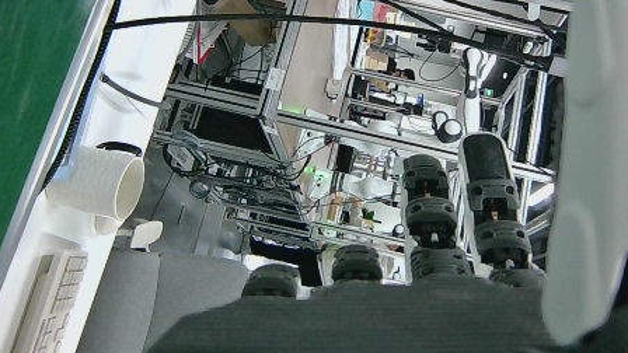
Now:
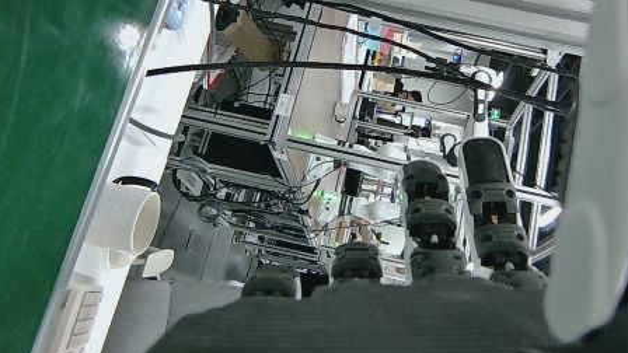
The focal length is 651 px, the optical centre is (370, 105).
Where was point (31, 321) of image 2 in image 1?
out of view
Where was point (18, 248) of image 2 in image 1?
out of view
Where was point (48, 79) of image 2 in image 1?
out of view
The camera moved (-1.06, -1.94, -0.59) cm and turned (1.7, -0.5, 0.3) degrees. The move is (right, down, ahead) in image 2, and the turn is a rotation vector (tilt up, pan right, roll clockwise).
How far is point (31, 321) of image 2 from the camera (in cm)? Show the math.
Same point in image 1: out of view, so can't triangulate
Estimated depth ≈ 23.8 cm
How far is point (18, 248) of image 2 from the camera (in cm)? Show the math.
Same point in image 1: out of view, so can't triangulate
Estimated depth ≈ 21.5 cm
